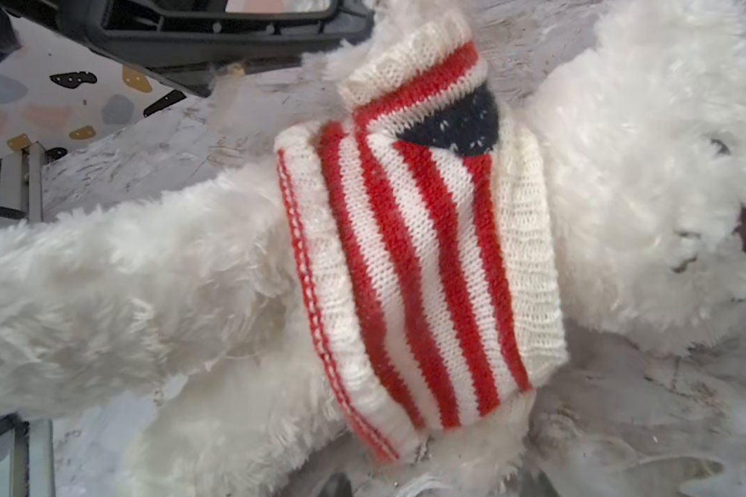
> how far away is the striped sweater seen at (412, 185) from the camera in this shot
The camera depth at the striped sweater seen at (412, 185) is 14.5 cm.
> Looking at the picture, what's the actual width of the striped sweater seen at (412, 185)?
The span of the striped sweater seen at (412, 185) from edge to edge is 8.3 cm.
